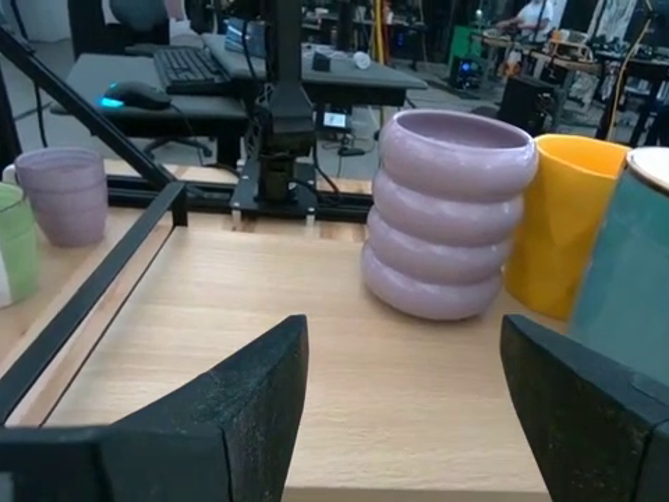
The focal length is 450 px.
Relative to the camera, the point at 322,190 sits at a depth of 73 cm.
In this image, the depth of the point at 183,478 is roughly 5 cm.
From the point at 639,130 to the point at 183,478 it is 429 cm.
